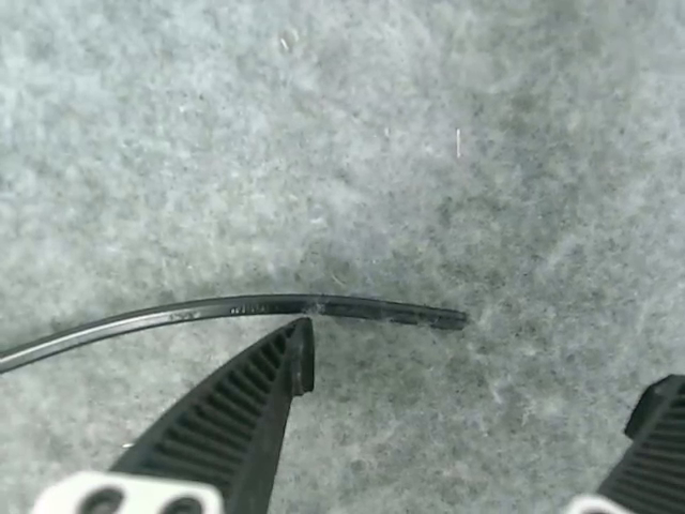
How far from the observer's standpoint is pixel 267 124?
125 mm

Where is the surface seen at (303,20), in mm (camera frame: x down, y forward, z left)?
(-61, 124, 12)

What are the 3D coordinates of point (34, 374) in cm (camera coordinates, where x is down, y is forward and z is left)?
(3.0, 12.6, 8.2)

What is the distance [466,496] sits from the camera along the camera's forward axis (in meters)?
0.13

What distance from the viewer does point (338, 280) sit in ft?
0.42

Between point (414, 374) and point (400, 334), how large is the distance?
0.45 inches

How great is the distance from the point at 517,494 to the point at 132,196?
129mm

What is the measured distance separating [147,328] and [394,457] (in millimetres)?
74

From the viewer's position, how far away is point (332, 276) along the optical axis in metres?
0.13

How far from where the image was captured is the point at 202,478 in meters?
0.08

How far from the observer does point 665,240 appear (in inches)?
5.15

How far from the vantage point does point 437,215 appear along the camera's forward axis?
0.13m

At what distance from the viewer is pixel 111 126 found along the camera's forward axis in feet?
0.41

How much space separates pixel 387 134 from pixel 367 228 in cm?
2.5

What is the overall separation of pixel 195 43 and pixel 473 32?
2.82 inches

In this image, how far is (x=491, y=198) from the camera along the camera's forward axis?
0.420ft

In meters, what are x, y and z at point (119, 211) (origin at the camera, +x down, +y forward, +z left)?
(-0.012, 0.125, 0.060)

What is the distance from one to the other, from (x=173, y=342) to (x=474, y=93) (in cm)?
10.2
